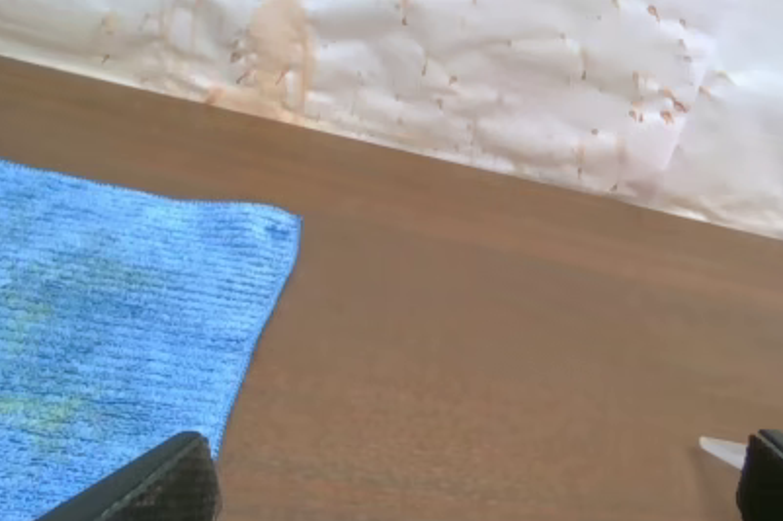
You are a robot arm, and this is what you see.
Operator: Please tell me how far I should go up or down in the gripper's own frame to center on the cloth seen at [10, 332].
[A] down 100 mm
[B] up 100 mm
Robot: A
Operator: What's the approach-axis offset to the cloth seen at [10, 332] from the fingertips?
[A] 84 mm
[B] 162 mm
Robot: B
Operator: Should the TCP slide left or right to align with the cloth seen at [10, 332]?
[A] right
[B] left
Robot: B
